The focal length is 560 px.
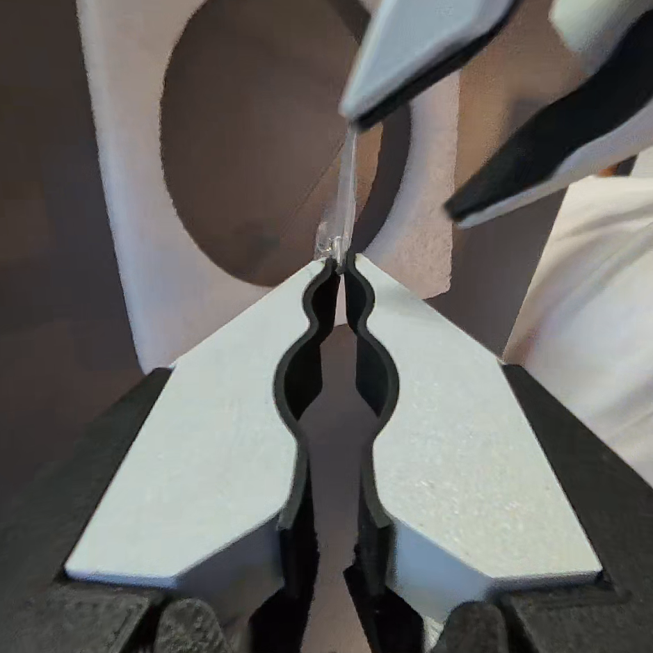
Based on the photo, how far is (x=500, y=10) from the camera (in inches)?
3.23

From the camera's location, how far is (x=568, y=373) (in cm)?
27.2

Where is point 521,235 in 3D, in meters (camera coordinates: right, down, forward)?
(0.090, -0.042, 0.252)

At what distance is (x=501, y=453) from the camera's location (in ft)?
0.26

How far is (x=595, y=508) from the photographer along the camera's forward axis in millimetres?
71

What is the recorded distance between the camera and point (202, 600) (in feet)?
0.22

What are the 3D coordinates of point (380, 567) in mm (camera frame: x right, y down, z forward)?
(8, 33, 77)

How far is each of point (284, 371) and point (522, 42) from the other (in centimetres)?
19.3

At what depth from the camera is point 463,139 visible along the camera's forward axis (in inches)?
8.39

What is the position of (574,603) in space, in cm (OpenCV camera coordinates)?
(2.8, 3.0, 6.1)

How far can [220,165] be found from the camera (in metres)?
0.16

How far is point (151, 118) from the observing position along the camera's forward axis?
13.4cm

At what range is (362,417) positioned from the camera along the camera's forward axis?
222 mm
